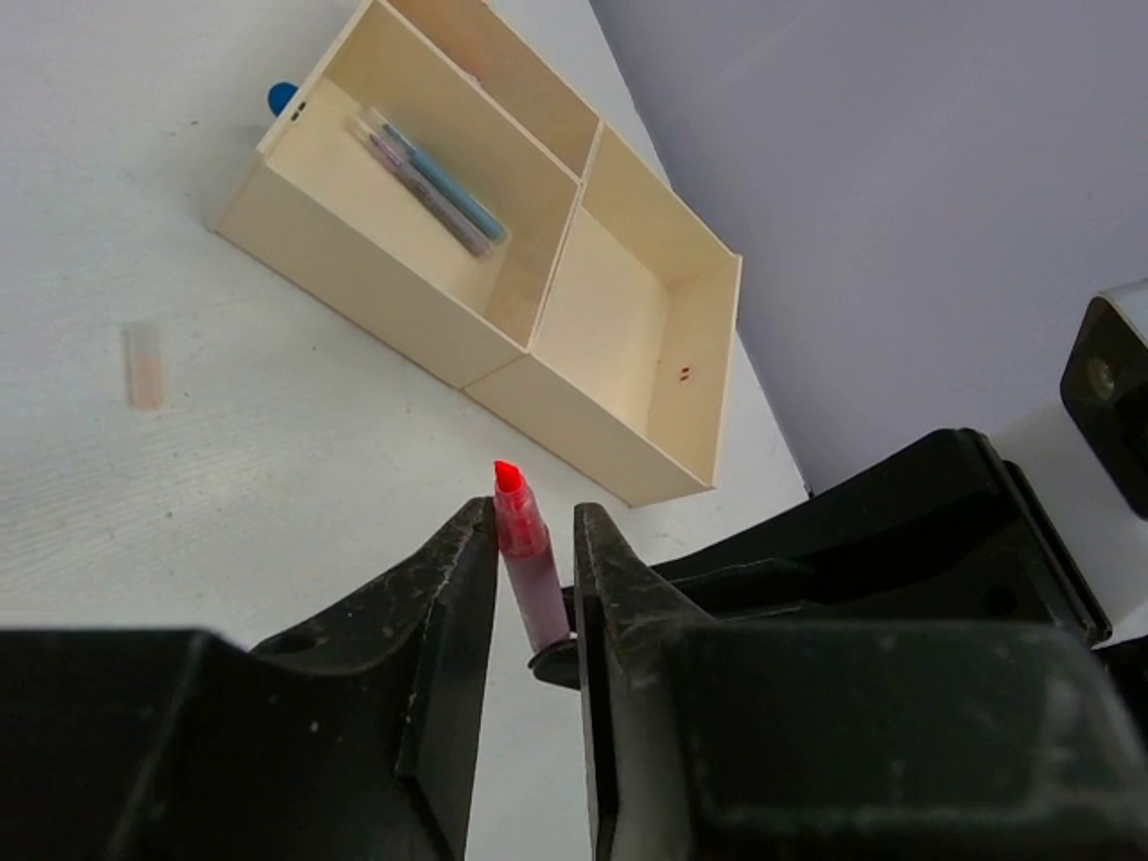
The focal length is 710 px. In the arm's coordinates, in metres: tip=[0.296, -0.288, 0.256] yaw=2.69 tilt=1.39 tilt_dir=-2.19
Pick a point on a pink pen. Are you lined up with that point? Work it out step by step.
Pink pen: pixel (524, 537)
Where the gripper would land if lowered straight down: (535, 516)
Gap right in the picture ~ -0.005 m
Gap up in the picture ~ -0.007 m
Picture right, in the arm's axes = (cos(yaw), sin(yaw)) = (cos(2.69), sin(2.69)) = (-0.900, 0.436)
Picture up, in the arm's axes = (-sin(yaw), cos(yaw)) = (-0.436, -0.900)
Move = gap right * picture right + gap up * picture up = -0.005 * (-0.900, 0.436) + (-0.007) * (-0.436, -0.900) = (0.008, 0.004) m
New position = tip + move = (0.296, -0.288) + (0.008, 0.004) = (0.304, -0.284) m
Distance to move = sqrt(0.008**2 + 0.004**2) = 0.009 m
Lined up (within 0.02 m)? 0.009 < 0.02, so yes
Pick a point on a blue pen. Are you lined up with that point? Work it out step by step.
Blue pen: pixel (424, 162)
Where the gripper would land if lowered straight down: (535, 516)
Gap right in the picture ~ 0.071 m (as if seen from straight overhead; perspective puts the point's pixel left of the landing spot)
Gap up in the picture ~ 0.311 m
Picture right, in the arm's axes = (cos(yaw), sin(yaw)) = (cos(2.69), sin(2.69)) = (-0.900, 0.436)
Picture up, in the arm's axes = (-sin(yaw), cos(yaw)) = (-0.436, -0.900)
Move = gap right * picture right + gap up * picture up = 0.071 * (-0.900, 0.436) + 0.311 * (-0.436, -0.900) = (-0.199, -0.249) m
New position = tip + move = (0.296, -0.288) + (-0.199, -0.249) = (0.097, -0.537) m
Distance to move = sqrt((-0.199)**2 + (-0.249)**2) = 0.319 m
Lined up (within 0.02 m)? 0.319 >= 0.02, so no
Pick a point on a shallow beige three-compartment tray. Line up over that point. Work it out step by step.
Shallow beige three-compartment tray: pixel (587, 332)
Where the gripper would land if lowered straight down: (535, 516)
Gap right in the picture ~ 0.230 m
Gap up in the picture ~ 0.254 m
Picture right, in the arm's axes = (cos(yaw), sin(yaw)) = (cos(2.69), sin(2.69)) = (-0.900, 0.436)
Picture up, in the arm's axes = (-sin(yaw), cos(yaw)) = (-0.436, -0.900)
Move = gap right * picture right + gap up * picture up = 0.230 * (-0.900, 0.436) + 0.254 * (-0.436, -0.900) = (-0.318, -0.128) m
New position = tip + move = (0.296, -0.288) + (-0.318, -0.128) = (-0.022, -0.416) m
Distance to move = sqrt((-0.318)**2 + (-0.128)**2) = 0.343 m
Lined up already (within 0.02 m)? 0.343 >= 0.02, so no
